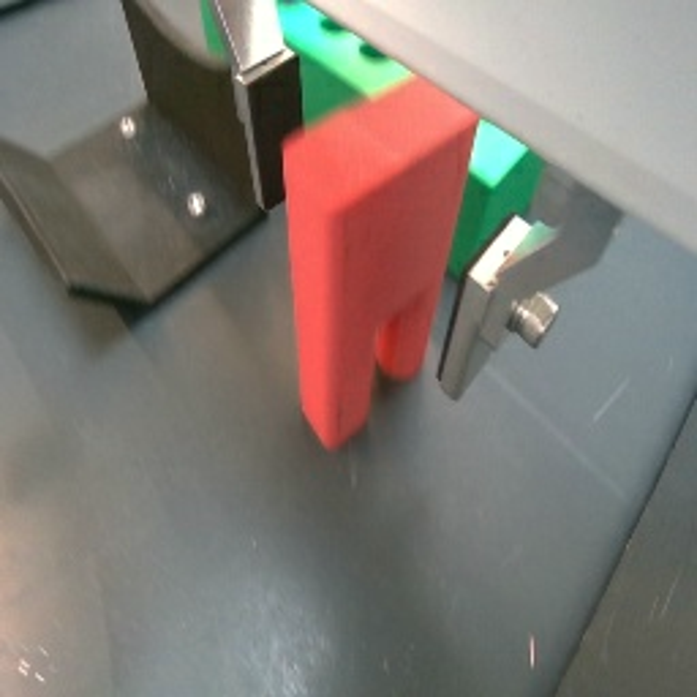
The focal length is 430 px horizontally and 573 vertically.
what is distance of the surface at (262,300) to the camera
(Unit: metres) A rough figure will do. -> 0.22 metres.
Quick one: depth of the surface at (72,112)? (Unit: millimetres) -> 289 millimetres.
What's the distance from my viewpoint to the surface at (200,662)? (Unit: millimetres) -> 148 millimetres.
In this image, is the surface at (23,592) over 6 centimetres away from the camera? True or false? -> True.
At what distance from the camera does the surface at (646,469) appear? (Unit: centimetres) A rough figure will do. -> 18 centimetres.
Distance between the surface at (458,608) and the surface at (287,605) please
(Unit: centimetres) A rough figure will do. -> 6 centimetres.
